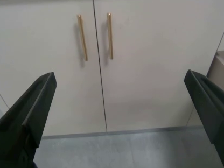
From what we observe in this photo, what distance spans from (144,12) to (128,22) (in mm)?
51

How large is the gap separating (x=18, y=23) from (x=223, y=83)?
67.9 centimetres

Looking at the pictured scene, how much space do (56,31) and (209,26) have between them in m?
0.465

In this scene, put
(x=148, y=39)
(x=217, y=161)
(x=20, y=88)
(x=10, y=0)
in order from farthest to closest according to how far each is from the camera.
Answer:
(x=217, y=161), (x=20, y=88), (x=148, y=39), (x=10, y=0)

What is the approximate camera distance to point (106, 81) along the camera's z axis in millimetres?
660

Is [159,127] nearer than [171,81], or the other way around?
[171,81]

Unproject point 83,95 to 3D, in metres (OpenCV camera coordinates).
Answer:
(-0.112, 0.046, 0.696)

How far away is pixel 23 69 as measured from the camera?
1.918 feet

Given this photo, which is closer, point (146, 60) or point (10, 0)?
point (10, 0)

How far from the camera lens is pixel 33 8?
1.514 feet

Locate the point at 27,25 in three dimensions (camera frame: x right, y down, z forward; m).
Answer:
(-0.237, -0.165, 0.489)

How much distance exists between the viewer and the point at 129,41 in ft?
1.830

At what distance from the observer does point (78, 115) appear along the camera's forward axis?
0.775 meters

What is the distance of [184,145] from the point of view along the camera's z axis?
36.81 inches

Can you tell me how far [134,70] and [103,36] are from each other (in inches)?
6.83

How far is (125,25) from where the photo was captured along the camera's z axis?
521mm

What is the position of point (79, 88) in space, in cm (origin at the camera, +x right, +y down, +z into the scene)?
(-12.4, 1.8, 66.9)

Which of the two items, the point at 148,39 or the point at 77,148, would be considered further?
the point at 77,148

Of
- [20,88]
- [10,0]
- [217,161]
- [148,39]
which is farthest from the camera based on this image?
[217,161]

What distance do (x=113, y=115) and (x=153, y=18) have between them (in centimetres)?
45.4

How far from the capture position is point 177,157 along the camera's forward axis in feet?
2.927

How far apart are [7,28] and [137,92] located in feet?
1.619

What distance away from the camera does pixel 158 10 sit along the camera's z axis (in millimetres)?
499
